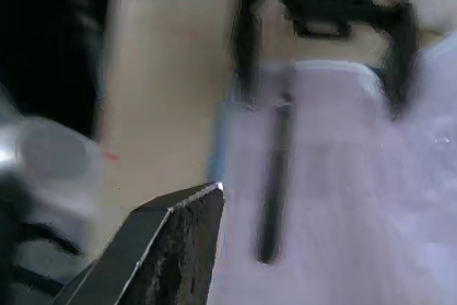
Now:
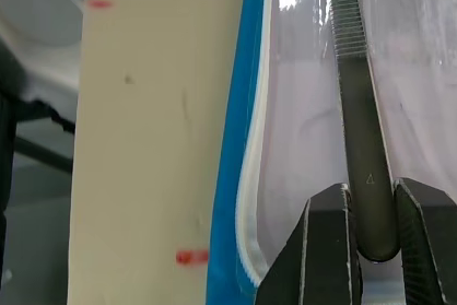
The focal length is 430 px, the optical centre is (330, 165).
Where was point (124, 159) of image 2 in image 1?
hidden
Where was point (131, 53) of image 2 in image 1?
[130, 190]
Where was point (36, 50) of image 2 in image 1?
[50, 183]
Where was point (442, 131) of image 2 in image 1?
[339, 238]
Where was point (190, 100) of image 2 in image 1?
hidden
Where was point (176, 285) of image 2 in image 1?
out of view
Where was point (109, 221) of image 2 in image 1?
out of view
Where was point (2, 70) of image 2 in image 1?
[21, 200]
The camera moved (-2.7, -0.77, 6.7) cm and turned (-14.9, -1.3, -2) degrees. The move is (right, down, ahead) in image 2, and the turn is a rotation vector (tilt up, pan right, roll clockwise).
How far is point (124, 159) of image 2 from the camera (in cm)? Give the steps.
Same point in image 1: hidden, so can't triangulate
Depth ≈ 14.2 cm
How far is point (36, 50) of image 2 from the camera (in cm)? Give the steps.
Same point in image 1: (50, 183)
Lens distortion: too large to triangulate
Depth ≈ 30.5 cm
